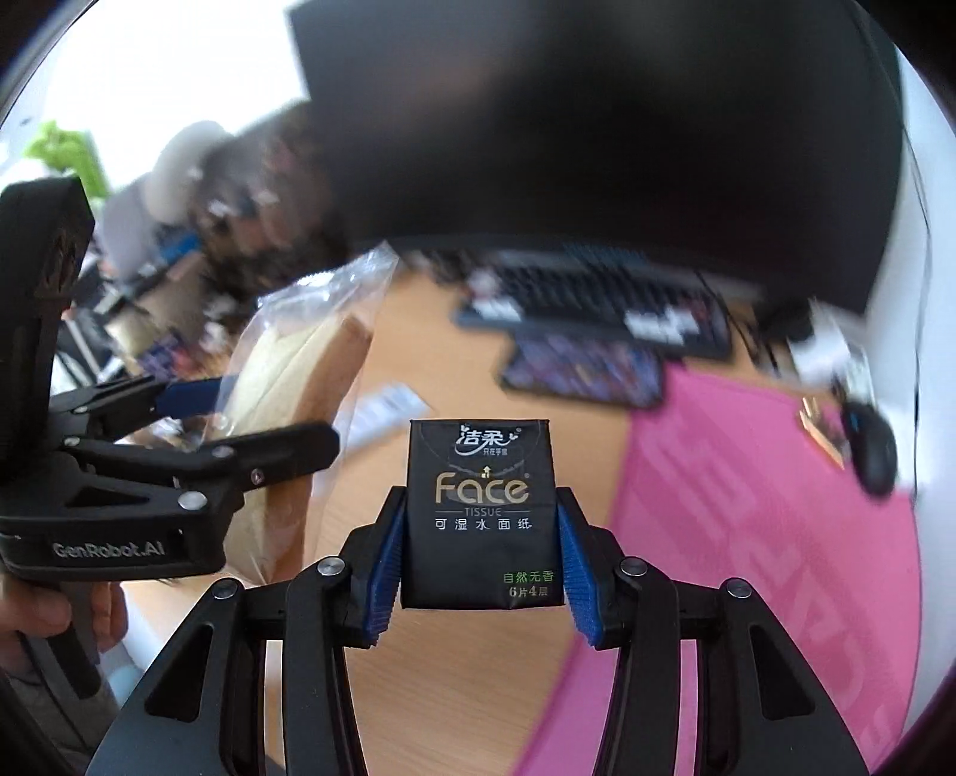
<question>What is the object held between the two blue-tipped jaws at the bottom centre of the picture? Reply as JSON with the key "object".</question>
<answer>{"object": "black pack of face tissues"}</answer>
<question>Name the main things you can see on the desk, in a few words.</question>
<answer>Monitor, keyboard, phone-like object, mouse, pink mat</answer>
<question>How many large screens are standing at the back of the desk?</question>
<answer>There is one large screen.</answer>
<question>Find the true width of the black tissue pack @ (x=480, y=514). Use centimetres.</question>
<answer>around 4.5 centimetres</answer>
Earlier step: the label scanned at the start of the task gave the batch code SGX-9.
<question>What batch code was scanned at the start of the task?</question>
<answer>SGX-9</answer>
